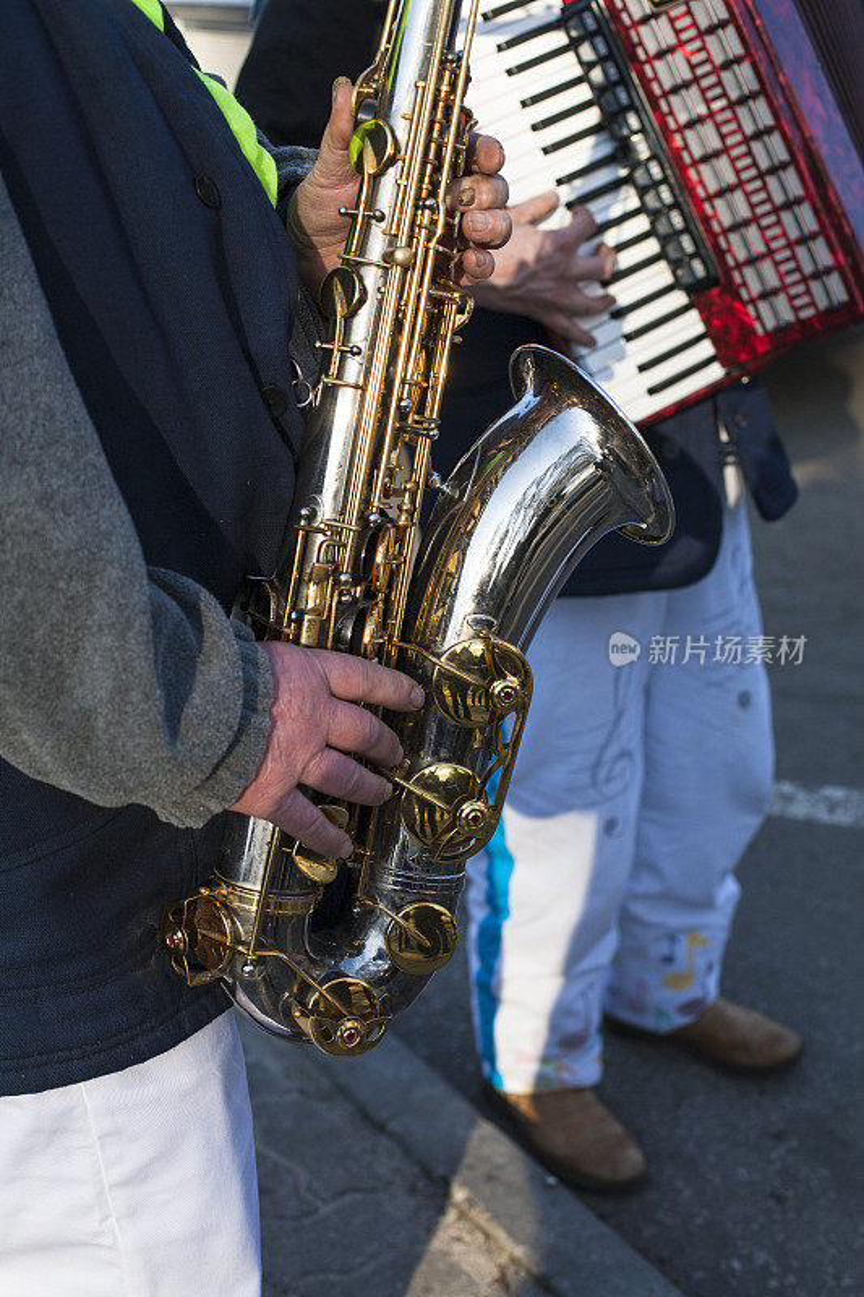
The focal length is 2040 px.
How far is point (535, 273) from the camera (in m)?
1.90
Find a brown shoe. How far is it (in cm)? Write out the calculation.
Pixel: (574, 1137)
Edges: (485, 1083), (642, 1177)
Size in the image = √((642 - 485)² + (1177 - 1083)²) = 183 px
True size ≈ 19.2 cm
Depth = focal length · true size / size in the image = 2040 · 19.2 / 183 = 214.0 cm
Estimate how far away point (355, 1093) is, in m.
2.22
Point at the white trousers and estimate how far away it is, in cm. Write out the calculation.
Pixel: (623, 824)
Edges: (535, 1087), (739, 503)
Size in the image = √((739 - 535)² + (1087 - 503)²) = 619 px
True size ≈ 65.2 cm
Depth = focal length · true size / size in the image = 2040 · 65.2 / 619 = 214.9 cm
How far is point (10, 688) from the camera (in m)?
1.31
